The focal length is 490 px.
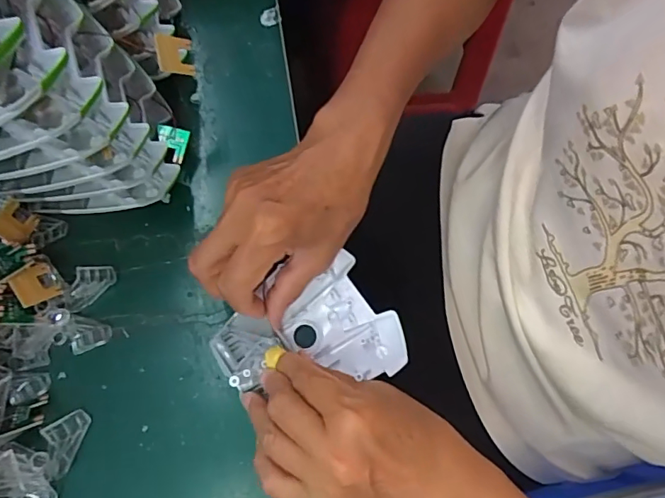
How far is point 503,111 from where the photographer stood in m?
0.451

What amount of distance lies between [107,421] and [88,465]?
28mm

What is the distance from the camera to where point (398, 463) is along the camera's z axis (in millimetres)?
241

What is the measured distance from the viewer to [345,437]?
0.777 ft

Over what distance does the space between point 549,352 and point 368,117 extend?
215mm

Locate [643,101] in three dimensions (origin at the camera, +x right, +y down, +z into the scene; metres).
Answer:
(0.152, -0.072, 0.245)

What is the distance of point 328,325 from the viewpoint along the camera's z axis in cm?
33.3

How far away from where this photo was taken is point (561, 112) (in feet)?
1.004

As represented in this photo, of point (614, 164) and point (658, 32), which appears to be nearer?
point (658, 32)

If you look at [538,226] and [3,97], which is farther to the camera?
[538,226]

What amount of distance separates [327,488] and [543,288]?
219mm

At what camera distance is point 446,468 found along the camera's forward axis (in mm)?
250

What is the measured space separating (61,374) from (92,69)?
0.198 meters

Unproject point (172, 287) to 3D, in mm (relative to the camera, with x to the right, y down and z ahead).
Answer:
(-113, 27, 343)

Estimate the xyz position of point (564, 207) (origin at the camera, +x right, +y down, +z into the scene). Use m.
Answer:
(0.152, -0.027, 0.327)

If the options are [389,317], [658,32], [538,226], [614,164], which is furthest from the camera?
[538,226]

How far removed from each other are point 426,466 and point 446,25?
0.274 metres

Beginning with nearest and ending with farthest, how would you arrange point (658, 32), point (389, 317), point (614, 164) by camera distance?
point (658, 32), point (614, 164), point (389, 317)

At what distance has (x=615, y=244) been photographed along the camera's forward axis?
296 mm

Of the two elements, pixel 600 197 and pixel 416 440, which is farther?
pixel 600 197

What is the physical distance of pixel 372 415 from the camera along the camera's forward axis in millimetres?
244

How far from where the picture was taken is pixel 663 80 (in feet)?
0.769

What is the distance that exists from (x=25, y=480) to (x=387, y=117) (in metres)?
0.306
